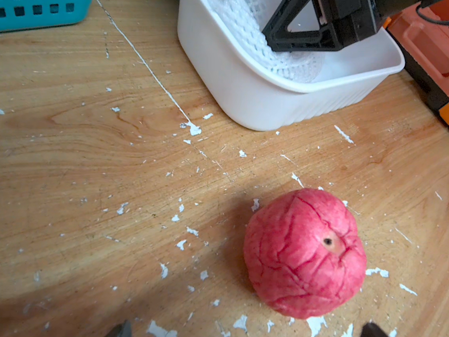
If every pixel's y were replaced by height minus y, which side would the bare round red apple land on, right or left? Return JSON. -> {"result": "right"}
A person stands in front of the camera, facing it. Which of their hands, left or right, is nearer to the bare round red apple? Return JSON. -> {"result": "left"}
